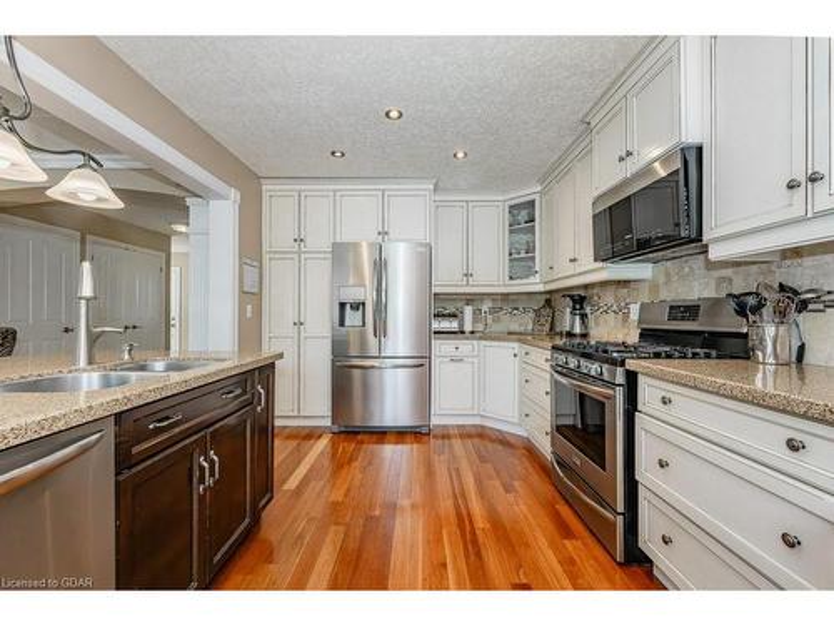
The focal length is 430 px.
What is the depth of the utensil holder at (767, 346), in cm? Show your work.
Opposite edges: (748, 343), (792, 343)
True span ≈ 16.1 cm
Span in the image = 792 − 748 = 44 px
Distance from the camera = focal length × true span / span in the image = 430 × 16.1 / 44 = 157.3 cm
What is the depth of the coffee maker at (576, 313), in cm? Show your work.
Opposite edges: (577, 293), (577, 337)
True span ≈ 37.2 cm
Span in the image = 337 − 293 = 44 px
Distance from the camera = focal length × true span / span in the image = 430 × 37.2 / 44 = 363.5 cm
